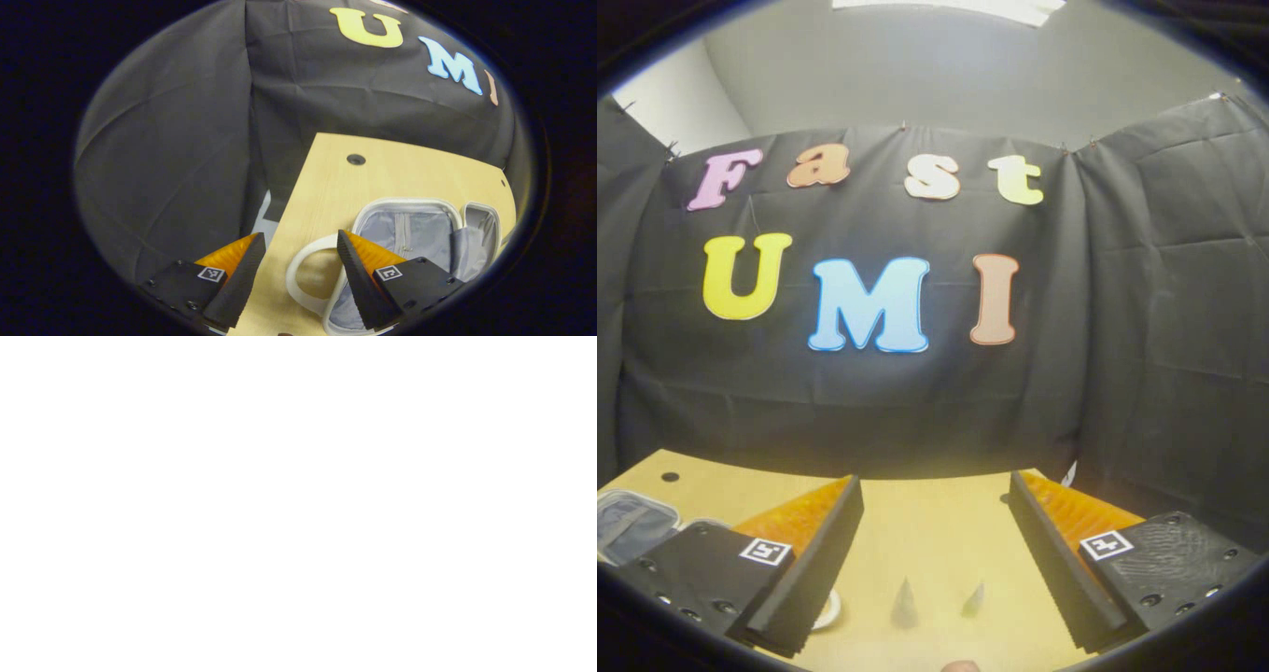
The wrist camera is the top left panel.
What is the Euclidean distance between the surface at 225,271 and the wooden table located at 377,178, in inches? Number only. 17.5
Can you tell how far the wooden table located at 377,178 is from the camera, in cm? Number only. 41.0
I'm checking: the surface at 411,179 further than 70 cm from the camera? Nope
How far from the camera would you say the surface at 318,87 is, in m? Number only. 0.678
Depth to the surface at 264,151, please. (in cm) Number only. 104.3
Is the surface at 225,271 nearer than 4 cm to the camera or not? Nope
